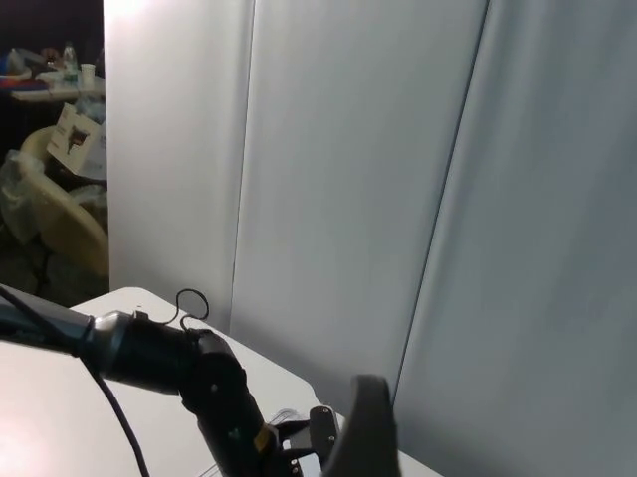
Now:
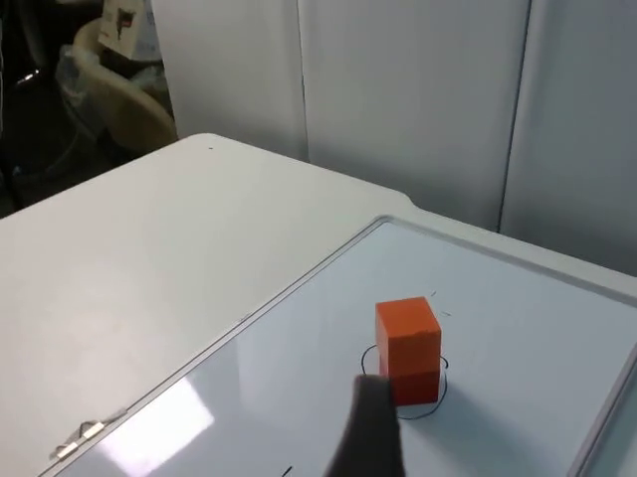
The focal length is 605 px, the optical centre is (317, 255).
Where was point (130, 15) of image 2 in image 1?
[83, 135]
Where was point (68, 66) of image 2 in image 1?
[11, 170]
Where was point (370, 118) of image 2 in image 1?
[289, 309]
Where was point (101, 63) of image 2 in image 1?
[45, 172]
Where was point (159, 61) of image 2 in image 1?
[104, 181]
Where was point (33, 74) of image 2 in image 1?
out of view
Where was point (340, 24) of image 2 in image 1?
[273, 230]
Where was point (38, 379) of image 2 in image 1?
out of view
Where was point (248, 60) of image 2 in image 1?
[188, 232]
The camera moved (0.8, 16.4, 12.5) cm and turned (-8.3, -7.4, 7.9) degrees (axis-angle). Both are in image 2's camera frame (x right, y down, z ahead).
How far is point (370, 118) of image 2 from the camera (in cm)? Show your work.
In image 1: (289, 309)
Lens distortion: small
With the camera's turn undone = (289, 309) rotated by (8.3, 7.4, -7.9) degrees = (369, 219)
Shift in y = 219 - 118 = 101 px
Pixels from centre = 219 - 255 = -36 px
Depth = (focal length × move down - pixels from centre × move ahead) / shift = (605 × 16.4 - (-36) × 12.5) / 101 = (9922 - (-450)) / 101 = 10372 / 101 = 102.7 cm
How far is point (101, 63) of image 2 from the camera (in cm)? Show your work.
In image 1: (45, 172)
Lens distortion: small
With the camera's turn undone = (45, 172) rotated by (8.3, 7.4, -7.9) degrees = (114, 119)
Shift in y = 119 - 63 = 56 px
Pixels from centre = 119 - 255 = -136 px
Depth = (focal length × move down - pixels from centre × move ahead) / shift = (605 × 16.4 - (-136) × 12.5) / 56 = (9922 - (-1700)) / 56 = 11622 / 56 = 207.5 cm
